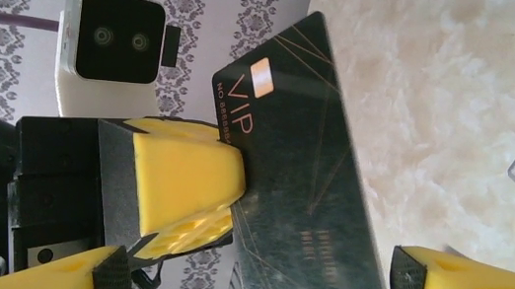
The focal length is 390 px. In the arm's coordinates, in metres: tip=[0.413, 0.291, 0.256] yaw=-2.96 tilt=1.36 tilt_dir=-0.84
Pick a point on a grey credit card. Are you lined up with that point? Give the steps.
Grey credit card: pixel (312, 281)
Spot straight below the gripper: (339, 270)
Gap right in the picture ≈ -0.010 m
Gap up in the picture ≈ -0.001 m
Picture right, in the arm's axes = (cos(yaw), sin(yaw)) = (cos(-2.96), sin(-2.96)) = (-0.984, -0.181)
Picture up, in the arm's axes = (-sin(yaw), cos(yaw)) = (0.181, -0.984)
Move = gap right * picture right + gap up * picture up = -0.010 * (-0.984, -0.181) + (-0.001) * (0.181, -0.984) = (0.010, 0.003) m
New position = tip + move = (0.413, 0.291) + (0.010, 0.003) = (0.423, 0.294) m
Length of the move = sqrt(0.010^2 + 0.003^2) = 0.010 m
Lined up (within 0.02 m)? 0.010 < 0.02, so yes
